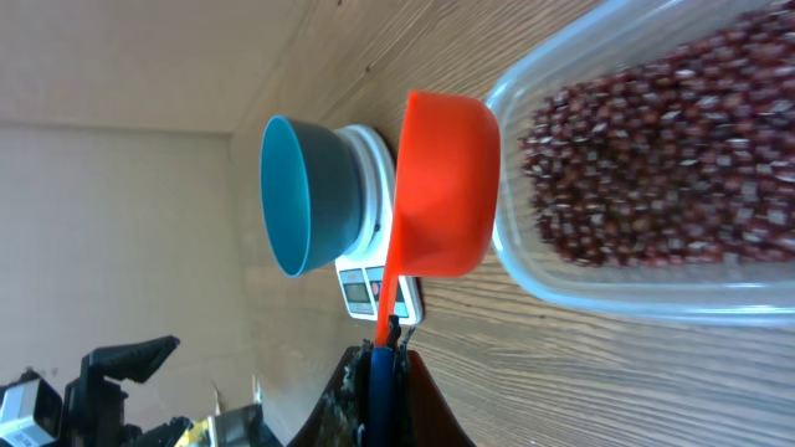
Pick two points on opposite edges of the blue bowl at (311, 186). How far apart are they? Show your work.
Actual span ≈ 13.7 cm
Edges: (300, 122), (322, 264)
Span in pixels = √((322 − 300)² + (264 − 122)²) = 144 px
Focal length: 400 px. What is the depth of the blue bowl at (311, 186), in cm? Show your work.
Depth = focal length × actual span / span in pixels = 400 × 13.7 / 144 = 38.1 cm
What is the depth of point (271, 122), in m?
0.422
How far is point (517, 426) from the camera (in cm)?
30.8
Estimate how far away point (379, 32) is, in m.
0.425
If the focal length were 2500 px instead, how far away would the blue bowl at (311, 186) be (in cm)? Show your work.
Depth = focal length × actual span / span in pixels = 2500 × 13.7 / 144 = 237.8 cm
